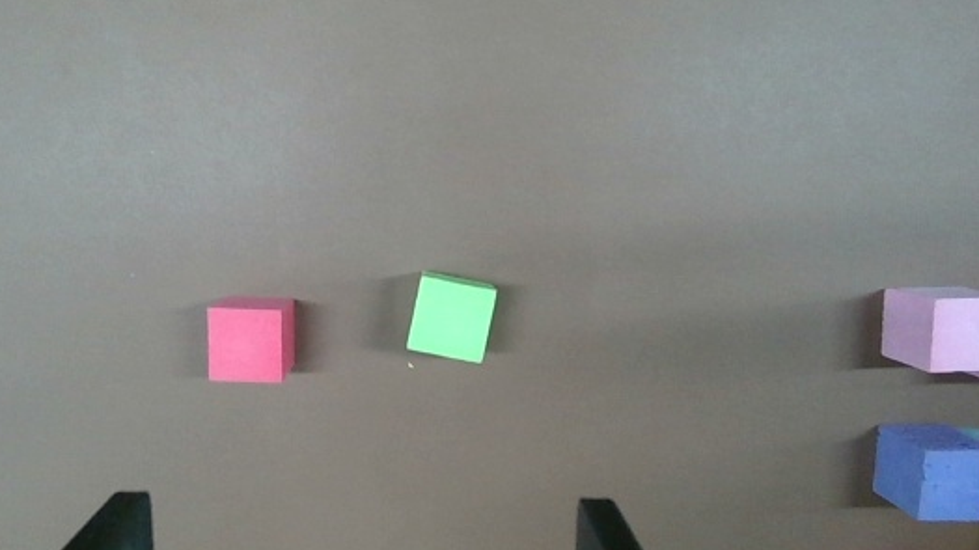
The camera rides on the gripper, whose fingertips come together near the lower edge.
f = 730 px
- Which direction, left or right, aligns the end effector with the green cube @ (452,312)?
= right
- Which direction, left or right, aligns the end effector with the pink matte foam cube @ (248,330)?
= left
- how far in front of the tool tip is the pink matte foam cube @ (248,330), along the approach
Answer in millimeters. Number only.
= 405
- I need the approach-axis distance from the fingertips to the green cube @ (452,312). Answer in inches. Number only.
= 15.8
